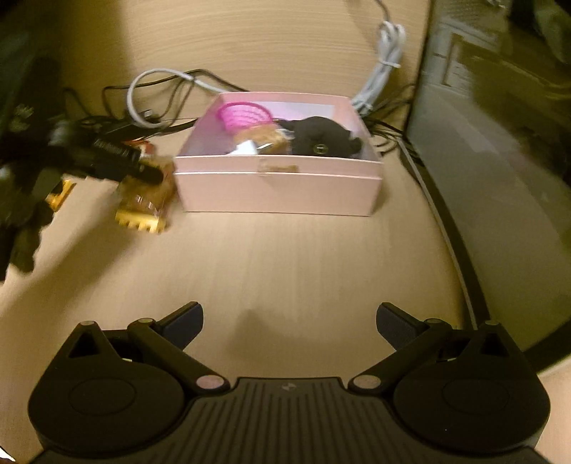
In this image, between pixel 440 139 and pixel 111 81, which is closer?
pixel 440 139

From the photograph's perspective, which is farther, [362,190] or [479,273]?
[362,190]

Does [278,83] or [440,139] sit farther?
[278,83]

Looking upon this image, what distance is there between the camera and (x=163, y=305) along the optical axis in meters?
0.202

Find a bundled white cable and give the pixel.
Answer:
(385, 56)

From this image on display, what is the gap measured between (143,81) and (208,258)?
15.07 inches

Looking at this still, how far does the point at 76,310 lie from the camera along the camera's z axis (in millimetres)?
185

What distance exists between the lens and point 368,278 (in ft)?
0.755

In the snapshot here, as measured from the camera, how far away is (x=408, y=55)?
0.314 m

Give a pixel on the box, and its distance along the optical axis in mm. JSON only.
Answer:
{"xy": [278, 189], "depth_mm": 253}

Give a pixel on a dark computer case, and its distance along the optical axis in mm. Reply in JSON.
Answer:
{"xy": [499, 143], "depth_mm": 163}

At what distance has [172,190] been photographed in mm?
278

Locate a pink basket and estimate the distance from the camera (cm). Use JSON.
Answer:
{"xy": [244, 116], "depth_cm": 33.3}

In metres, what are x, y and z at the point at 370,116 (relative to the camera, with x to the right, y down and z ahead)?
(0.129, -0.219, 0.392)

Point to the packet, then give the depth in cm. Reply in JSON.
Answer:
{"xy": [146, 200], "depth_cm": 24.1}

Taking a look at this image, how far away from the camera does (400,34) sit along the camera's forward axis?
253 mm

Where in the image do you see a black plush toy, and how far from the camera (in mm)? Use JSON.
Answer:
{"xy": [321, 141], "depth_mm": 266}

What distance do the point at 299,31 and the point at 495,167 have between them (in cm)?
33.6

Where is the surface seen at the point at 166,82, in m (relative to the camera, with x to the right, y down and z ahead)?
(-0.223, -0.291, 0.368)

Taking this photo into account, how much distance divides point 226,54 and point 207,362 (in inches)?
16.88

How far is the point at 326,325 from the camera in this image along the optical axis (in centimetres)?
20.0

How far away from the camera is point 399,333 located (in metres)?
0.102

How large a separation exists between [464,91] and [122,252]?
0.398 m
